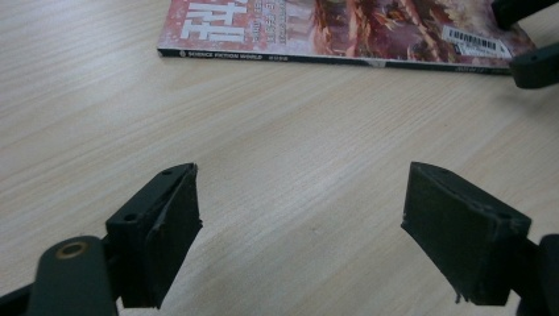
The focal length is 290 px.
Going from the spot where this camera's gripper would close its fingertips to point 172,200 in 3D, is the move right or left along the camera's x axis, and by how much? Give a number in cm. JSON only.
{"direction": "left", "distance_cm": 3.8}

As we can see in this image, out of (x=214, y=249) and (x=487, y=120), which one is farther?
(x=487, y=120)

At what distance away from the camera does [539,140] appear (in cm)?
16.3

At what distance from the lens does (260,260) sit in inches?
4.84

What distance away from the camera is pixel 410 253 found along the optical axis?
12.8cm

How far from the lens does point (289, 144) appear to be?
15.5cm

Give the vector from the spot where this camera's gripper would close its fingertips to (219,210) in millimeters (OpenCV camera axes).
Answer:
(-38, 17, 20)

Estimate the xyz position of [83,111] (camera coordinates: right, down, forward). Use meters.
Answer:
(-0.108, -0.026, 0.157)

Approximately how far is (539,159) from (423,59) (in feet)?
0.286

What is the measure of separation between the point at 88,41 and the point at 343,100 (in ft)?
0.555

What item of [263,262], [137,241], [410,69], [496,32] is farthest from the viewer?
[496,32]

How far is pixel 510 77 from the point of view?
0.190 m

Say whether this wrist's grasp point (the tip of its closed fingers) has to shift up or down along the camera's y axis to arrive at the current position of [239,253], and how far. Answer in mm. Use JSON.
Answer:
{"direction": "down", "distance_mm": 34}

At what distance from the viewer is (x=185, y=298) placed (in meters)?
0.113

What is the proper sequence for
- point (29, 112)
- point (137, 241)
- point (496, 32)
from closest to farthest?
point (137, 241), point (29, 112), point (496, 32)

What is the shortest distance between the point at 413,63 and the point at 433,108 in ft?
0.117

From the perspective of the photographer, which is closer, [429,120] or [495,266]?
[495,266]

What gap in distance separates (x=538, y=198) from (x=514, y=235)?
11.5cm

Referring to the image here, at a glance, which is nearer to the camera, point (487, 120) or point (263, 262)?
point (263, 262)

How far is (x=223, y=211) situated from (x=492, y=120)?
16.4 centimetres

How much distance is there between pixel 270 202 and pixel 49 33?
187 mm

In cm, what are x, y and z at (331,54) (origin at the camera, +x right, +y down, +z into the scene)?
(3.4, -6.9, 18.9)

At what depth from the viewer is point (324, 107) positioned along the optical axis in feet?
0.556

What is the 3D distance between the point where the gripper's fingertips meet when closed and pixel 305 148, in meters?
0.043

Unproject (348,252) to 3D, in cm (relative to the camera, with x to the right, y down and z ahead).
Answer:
(3.1, 4.2, 12.7)

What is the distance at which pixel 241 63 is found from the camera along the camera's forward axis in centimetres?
18.5

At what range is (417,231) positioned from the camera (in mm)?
90
